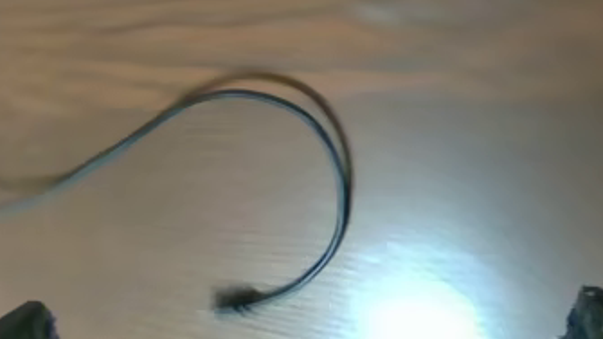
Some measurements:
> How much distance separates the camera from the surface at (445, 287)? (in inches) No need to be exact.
12 in
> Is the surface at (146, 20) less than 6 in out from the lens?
Nope
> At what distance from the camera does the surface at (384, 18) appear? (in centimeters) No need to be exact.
29 cm
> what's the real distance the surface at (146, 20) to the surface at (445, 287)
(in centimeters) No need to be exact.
24 cm
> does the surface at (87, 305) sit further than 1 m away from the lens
Nope
